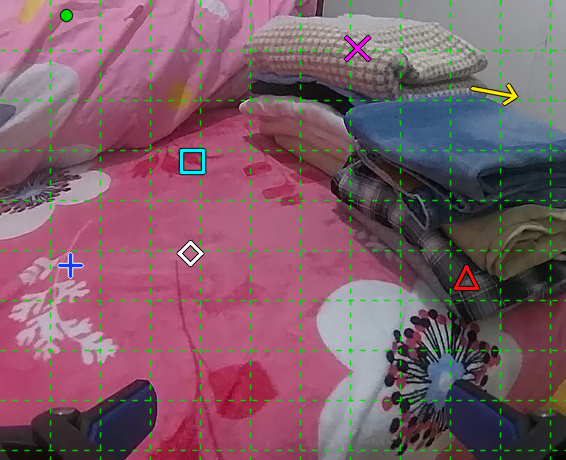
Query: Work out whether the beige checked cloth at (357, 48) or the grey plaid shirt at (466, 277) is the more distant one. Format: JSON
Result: {"value": "beige checked cloth"}
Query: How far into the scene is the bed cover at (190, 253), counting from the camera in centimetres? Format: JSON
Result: {"value_cm": 44.2}
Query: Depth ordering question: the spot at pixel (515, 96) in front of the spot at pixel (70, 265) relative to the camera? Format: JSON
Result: {"value": false}
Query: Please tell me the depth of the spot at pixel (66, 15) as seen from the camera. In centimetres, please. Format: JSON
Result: {"value_cm": 58.3}
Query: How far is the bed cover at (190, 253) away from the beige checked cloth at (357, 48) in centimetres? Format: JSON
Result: {"value_cm": 30.6}
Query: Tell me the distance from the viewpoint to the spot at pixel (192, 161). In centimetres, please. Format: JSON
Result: {"value_cm": 68.2}
